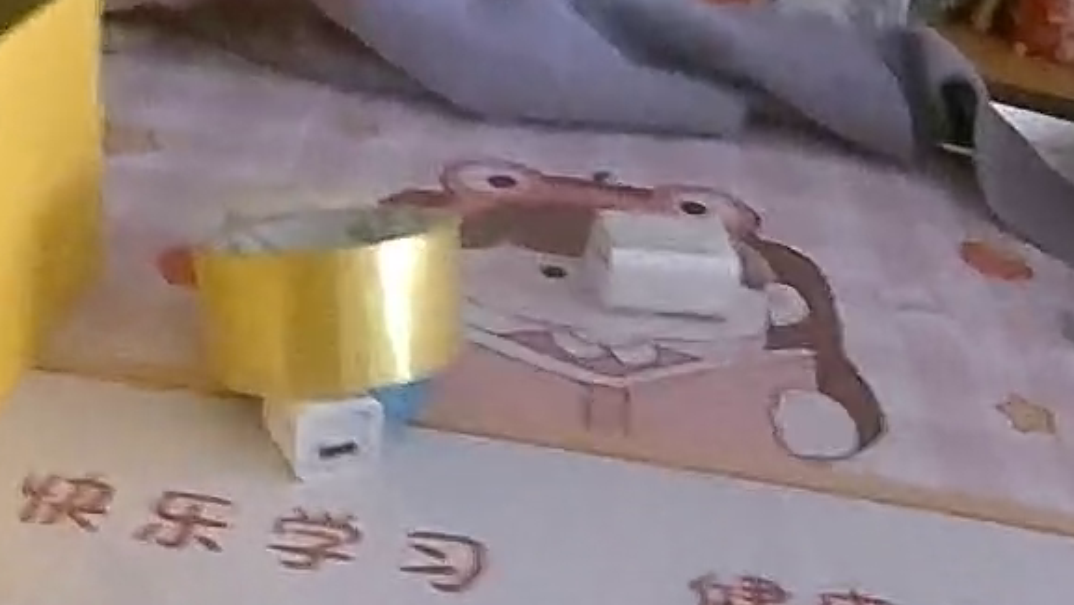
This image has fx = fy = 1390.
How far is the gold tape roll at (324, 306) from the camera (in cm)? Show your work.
True span ~ 7.9 cm
Edge pixels: (198, 317), (459, 296)
Span in the image = sqrt((459 - 198)**2 + (317 - 296)**2) = 262 px
Depth = focal length * true span / span in the image = 1390 * 7.9 / 262 = 41.9 cm
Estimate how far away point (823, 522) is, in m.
0.416
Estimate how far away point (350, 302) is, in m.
0.394
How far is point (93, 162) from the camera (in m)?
0.466
